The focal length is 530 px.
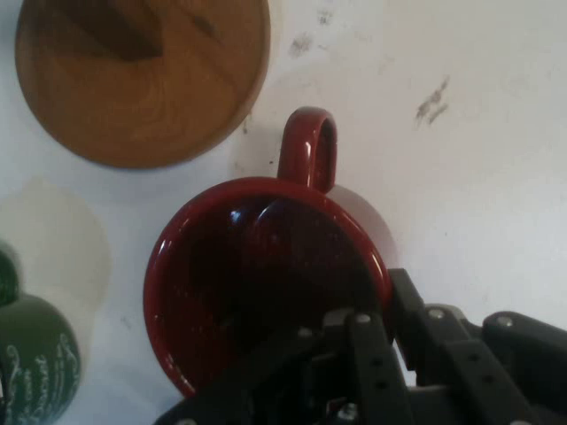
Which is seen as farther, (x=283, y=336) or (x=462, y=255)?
(x=462, y=255)

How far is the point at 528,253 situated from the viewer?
27.4 cm

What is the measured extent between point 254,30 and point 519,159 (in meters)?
0.15

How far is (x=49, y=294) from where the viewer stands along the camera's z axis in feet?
1.02

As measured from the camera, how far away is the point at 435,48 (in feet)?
0.94

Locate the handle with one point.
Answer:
(307, 150)

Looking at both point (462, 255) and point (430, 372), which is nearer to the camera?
point (430, 372)

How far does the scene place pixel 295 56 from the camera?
0.975ft

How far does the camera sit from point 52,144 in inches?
12.41

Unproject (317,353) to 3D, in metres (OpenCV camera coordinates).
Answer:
(0.008, 0.036, 0.135)

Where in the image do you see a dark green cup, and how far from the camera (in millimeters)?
[35,363], 259 millimeters

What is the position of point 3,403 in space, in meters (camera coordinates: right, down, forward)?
(-0.120, 0.082, 0.230)

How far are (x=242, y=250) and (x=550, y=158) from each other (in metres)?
0.16

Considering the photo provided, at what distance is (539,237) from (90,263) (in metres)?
0.24

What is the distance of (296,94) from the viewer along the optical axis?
296 millimetres

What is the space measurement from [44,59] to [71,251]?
10.9cm

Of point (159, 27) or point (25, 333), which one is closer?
point (25, 333)

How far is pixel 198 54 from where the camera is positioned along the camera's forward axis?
29.3cm

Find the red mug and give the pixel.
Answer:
[267,283]

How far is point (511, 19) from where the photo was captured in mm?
281
